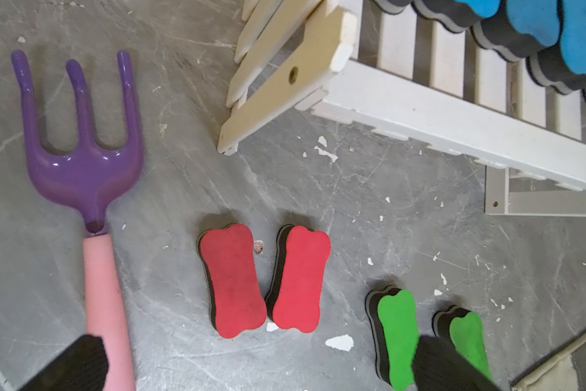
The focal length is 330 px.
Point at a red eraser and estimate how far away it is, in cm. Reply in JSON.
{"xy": [237, 305], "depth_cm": 23.2}
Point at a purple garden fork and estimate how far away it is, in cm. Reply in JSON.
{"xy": [80, 180], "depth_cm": 22.0}
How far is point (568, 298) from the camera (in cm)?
36.9
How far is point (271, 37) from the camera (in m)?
0.177
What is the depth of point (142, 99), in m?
0.247
